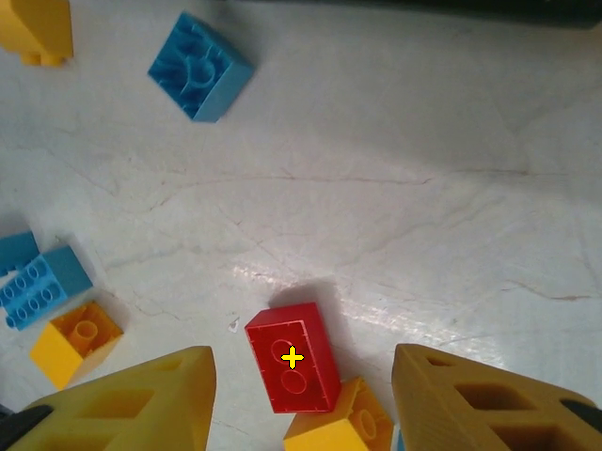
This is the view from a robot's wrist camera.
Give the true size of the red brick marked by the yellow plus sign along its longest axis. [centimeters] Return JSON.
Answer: {"result_cm": 5.1}
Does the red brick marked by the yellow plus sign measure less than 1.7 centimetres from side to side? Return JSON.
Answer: {"result": false}
